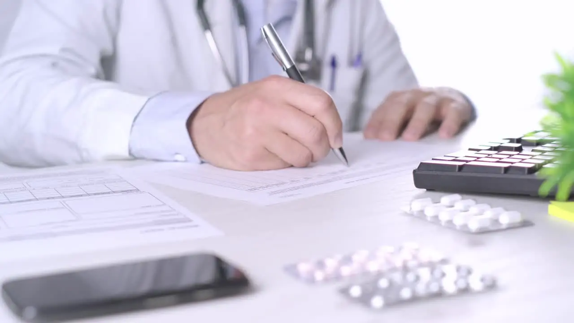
1. Give the 3D distance separating the silver pen at 290,68 and the white paper document at 293,179. Answer in a sentence.
The silver pen at 290,68 and the white paper document at 293,179 sit about 0.145 metres from each other.
2. How far does the blister pack of pill at 365,263 lie from the point of view of this shot? Answer in a sentence.
Measured from the camera, the blister pack of pill at 365,263 is 0.537 metres away.
3. Camera-to-white paper document at 293,179 range? Answer in a sentence.
The white paper document at 293,179 appears at a camera distance of 0.759 metres.
4. What's the depth of the silver pen at 290,68 in this frame? Answer in a sentence.
The camera is separated from the silver pen at 290,68 by 0.863 metres.
5. Which of point 36,36 or the pen clip at 272,49 is the shorter distance from the camera? Answer in a sentence.
In the comparison between point 36,36 and the pen clip at 272,49, the closer to the camera is the pen clip at 272,49.
6. Is point 101,117 less than 2 metres away from where the picture was taken? Answer yes or no.
yes
7. Taking 0.5 metres as the threshold, is point 90,37 beyond it from the camera? Answer yes or no.
yes
8. If you stretched a string from the pen clip at 272,49 straight to the blister pack of pill at 365,263, how long would it be? Answer in a sentence.
The blister pack of pill at 365,263 lies at a distance from the pen clip at 272,49 of about 0.360 metres.
